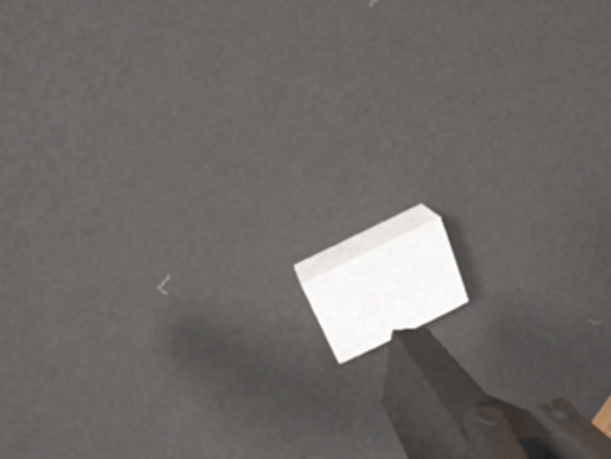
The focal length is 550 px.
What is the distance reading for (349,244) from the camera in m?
0.178

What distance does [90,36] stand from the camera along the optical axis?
5.92 inches

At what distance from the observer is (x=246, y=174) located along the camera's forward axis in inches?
6.72

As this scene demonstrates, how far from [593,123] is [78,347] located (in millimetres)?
202

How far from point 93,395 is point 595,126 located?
0.209m

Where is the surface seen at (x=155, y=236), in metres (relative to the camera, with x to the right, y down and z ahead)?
(-0.047, 0.002, 0.171)

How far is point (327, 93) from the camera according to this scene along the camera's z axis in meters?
0.167

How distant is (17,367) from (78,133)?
89 millimetres

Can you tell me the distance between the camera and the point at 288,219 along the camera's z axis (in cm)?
17.7

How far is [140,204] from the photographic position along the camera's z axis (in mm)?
168

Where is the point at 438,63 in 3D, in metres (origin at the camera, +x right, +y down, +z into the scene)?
(0.043, -0.053, 0.170)

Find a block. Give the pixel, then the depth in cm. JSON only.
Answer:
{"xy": [382, 281], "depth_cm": 17.1}

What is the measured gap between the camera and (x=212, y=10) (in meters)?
0.155

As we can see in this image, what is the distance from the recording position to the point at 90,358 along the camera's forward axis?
0.180 m
